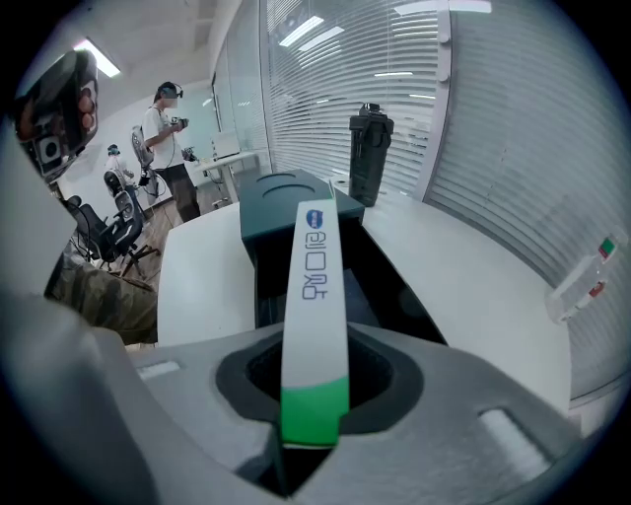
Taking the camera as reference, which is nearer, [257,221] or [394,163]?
[257,221]

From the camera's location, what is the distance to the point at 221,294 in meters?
0.169

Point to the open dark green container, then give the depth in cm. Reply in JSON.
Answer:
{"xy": [291, 211], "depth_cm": 17.7}

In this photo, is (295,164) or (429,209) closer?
(429,209)

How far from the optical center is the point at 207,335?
5.06 inches

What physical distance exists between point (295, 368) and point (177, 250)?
31.9 centimetres

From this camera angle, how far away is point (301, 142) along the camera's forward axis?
708 millimetres

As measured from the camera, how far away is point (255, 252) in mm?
150

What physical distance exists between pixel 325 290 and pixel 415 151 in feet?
1.518

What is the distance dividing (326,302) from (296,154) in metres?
0.929

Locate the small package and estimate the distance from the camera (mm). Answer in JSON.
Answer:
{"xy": [316, 287], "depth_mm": 94}

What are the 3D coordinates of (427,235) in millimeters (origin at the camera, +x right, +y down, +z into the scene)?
(216, -26, 250)

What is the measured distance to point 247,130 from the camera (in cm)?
122.5

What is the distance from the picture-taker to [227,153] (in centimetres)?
133.8

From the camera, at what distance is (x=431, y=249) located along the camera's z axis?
222 millimetres

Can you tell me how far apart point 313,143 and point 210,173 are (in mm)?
2050

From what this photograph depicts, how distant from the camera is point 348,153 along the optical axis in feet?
1.690

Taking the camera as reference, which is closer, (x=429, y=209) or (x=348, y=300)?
(x=348, y=300)

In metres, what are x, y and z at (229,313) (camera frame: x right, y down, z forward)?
(-0.102, 0.076, 0.151)
